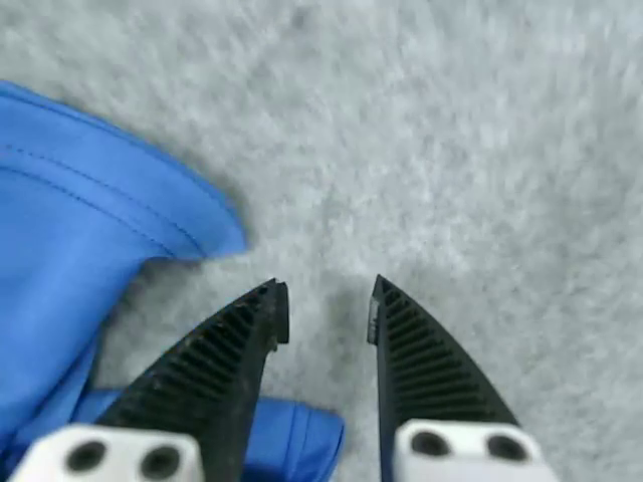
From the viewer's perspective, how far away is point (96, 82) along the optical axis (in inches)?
4.78

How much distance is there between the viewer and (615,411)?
174 mm

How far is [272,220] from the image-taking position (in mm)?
139

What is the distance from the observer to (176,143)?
129mm

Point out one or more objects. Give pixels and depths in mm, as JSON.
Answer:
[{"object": "bare grey felt tabletop", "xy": [482, 152], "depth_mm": 132}]

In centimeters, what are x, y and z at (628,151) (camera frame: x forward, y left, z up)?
(13.3, -9.1, 2.4)

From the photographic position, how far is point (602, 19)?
0.119 meters

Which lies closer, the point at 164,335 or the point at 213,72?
the point at 213,72

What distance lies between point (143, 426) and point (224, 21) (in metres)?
0.095

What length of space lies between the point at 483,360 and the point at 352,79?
107 mm

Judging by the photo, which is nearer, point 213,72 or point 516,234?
point 213,72

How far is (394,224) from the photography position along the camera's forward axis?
0.461 ft

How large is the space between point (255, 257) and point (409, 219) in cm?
4.9

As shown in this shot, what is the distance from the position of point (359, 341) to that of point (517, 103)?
89 mm

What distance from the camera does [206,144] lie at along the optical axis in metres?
0.129

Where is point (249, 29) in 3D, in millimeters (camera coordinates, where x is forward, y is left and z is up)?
(118, 17, 53)

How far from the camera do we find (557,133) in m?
0.130
